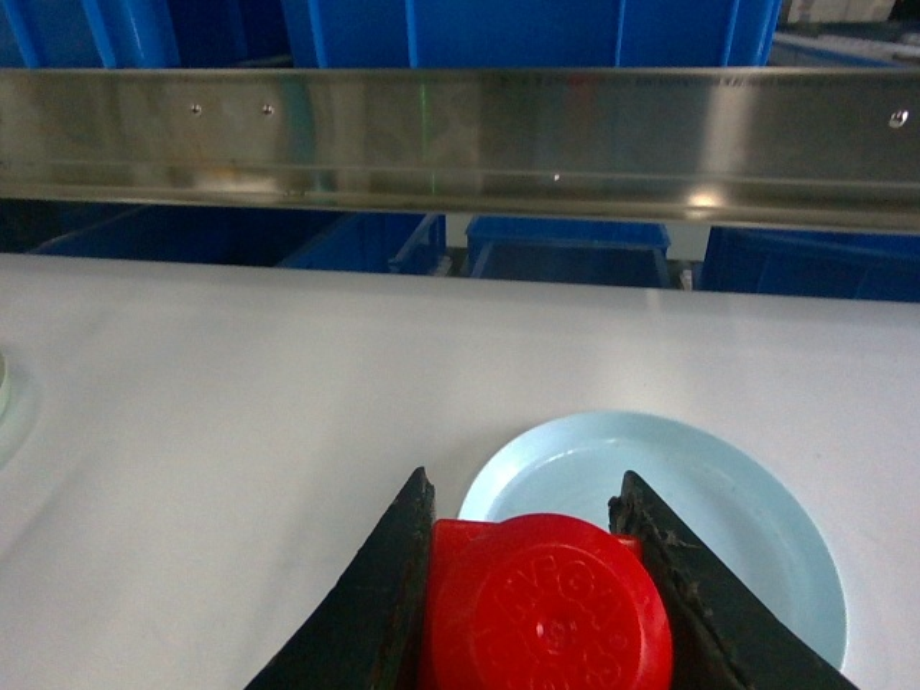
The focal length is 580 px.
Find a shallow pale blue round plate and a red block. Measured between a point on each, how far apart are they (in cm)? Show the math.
Shallow pale blue round plate: at (749, 502), depth ≈ 31.1 cm
Red block: at (545, 613), depth ≈ 6.8 cm
Gap in the image plane ≈ 15.0 cm
Depth gap = 31.1 - 6.8 = 24.3 cm
Total distance = sqrt(gap in the image plane^2 + depth gap^2) = sqrt(15.0^2 + 24.3^2) = 28.6 cm
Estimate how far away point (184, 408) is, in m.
0.40
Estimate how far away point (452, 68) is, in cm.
37.4
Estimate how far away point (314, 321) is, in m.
0.47
